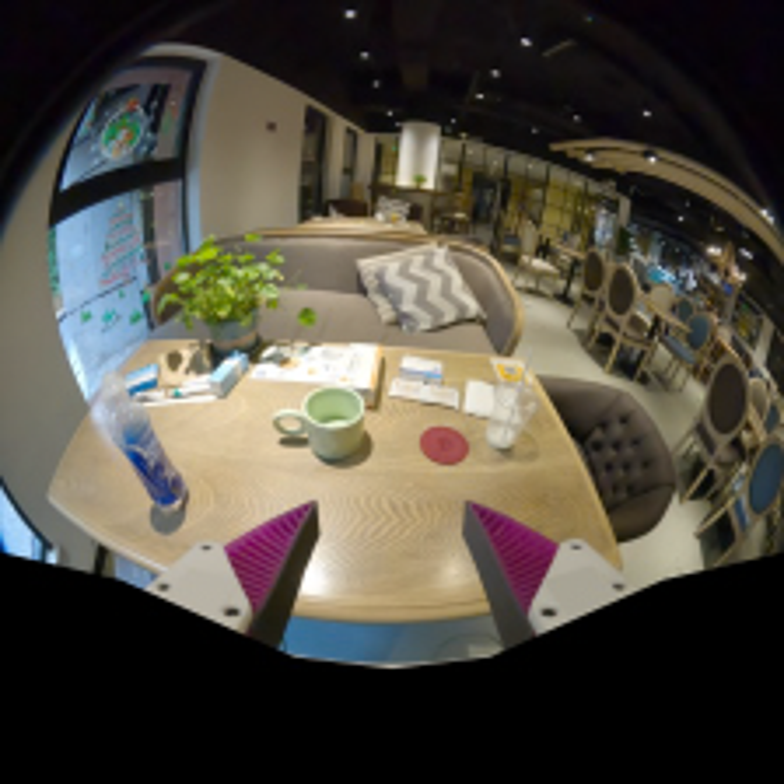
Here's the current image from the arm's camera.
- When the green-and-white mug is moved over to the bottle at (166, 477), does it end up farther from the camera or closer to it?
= closer
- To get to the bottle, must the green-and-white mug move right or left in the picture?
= left
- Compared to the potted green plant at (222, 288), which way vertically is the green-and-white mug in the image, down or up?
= down
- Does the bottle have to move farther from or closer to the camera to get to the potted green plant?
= farther
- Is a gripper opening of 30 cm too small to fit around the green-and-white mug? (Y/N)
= N
